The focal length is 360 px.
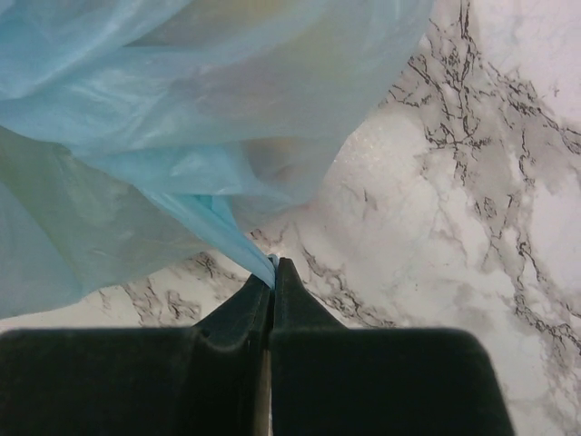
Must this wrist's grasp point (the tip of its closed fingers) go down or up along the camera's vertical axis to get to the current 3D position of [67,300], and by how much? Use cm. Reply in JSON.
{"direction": "down", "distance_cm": 2.8}

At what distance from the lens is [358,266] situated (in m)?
0.22

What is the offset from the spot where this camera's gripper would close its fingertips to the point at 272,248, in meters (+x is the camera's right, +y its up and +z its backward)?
(-0.006, 0.002, -0.069)

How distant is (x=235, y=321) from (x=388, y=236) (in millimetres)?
153

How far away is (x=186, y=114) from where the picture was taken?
137mm

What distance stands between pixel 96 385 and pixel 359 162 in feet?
0.62

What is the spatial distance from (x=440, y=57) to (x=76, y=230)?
21.5cm

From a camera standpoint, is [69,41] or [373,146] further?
[373,146]

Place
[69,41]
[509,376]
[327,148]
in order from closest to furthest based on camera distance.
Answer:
[69,41], [327,148], [509,376]

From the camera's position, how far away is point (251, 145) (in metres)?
0.18

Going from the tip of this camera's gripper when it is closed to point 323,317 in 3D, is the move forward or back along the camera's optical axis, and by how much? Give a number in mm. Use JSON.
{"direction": "back", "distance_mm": 63}

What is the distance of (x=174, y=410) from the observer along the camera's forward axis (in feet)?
0.10

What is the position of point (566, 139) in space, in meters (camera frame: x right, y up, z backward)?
(0.158, 0.046, -0.203)

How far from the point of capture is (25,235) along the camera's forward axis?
0.581 feet

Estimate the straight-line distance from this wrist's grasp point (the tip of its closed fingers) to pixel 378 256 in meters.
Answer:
0.09

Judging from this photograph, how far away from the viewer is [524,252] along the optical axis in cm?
22.2

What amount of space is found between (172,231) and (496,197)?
19.2cm

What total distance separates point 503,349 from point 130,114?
265 millimetres

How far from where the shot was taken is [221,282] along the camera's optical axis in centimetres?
22.4

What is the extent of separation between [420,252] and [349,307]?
0.187ft

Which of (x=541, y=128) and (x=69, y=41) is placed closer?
(x=69, y=41)

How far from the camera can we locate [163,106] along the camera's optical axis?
0.13 meters

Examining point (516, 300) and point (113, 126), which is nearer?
point (113, 126)

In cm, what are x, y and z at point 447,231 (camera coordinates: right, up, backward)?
(9.4, -0.7, -21.7)

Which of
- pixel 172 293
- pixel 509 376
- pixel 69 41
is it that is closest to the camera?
pixel 69 41

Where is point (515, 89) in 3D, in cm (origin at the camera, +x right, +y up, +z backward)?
(12.3, 7.2, -19.4)

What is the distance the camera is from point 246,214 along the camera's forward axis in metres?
0.20
